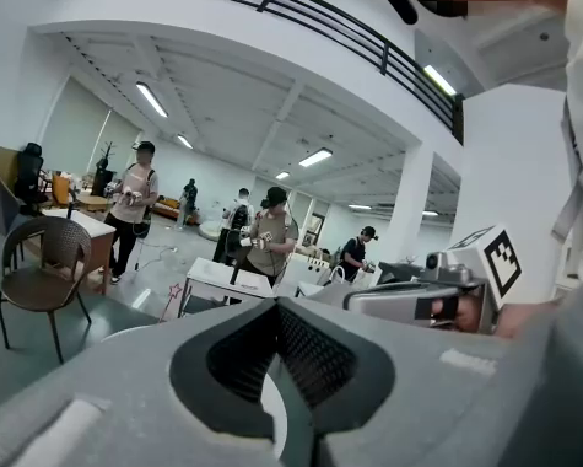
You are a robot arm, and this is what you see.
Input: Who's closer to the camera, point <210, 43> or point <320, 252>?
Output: point <210, 43>
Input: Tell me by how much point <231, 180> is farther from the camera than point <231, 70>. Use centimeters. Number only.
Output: 339
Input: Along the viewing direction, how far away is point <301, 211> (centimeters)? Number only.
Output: 503
